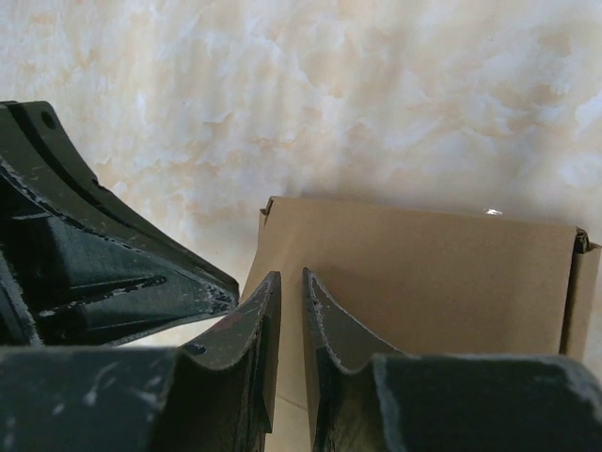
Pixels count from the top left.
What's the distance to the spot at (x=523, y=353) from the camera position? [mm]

114 mm

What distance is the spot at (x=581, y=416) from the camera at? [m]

0.031 m

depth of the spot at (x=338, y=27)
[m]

0.185 m

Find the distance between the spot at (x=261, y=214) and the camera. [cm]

18.5 cm

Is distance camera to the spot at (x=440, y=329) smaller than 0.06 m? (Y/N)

N

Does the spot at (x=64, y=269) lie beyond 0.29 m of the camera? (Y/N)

N

